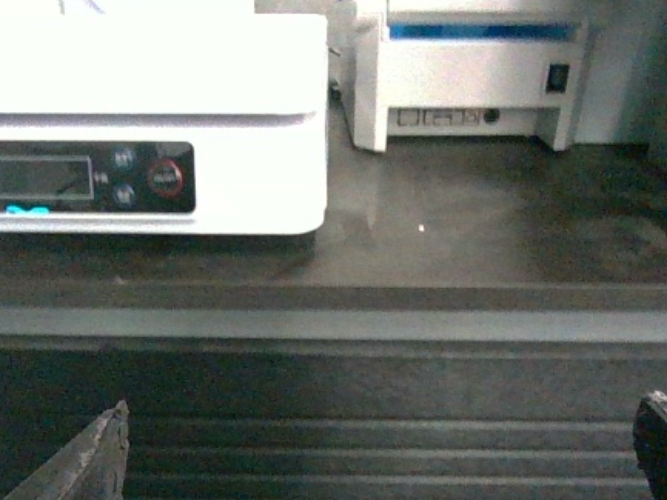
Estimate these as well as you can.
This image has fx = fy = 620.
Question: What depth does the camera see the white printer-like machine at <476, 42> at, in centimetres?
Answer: 45.4 centimetres.

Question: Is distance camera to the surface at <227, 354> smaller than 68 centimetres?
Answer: Yes.

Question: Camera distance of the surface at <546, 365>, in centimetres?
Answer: 33.6 centimetres.

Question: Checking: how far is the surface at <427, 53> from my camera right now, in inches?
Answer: 17.9 inches.

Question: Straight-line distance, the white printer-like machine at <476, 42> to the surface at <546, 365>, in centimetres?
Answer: 24.2 centimetres.

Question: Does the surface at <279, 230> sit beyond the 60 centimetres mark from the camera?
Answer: No.

